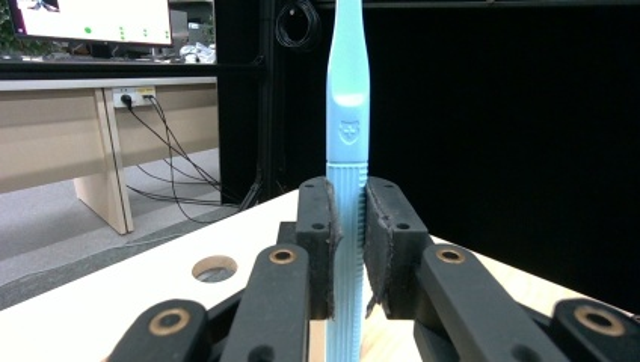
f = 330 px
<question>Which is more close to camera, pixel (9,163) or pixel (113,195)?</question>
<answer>pixel (9,163)</answer>
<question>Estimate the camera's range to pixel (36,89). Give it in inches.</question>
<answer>44.2</answer>
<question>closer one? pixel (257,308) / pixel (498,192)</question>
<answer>pixel (257,308)</answer>
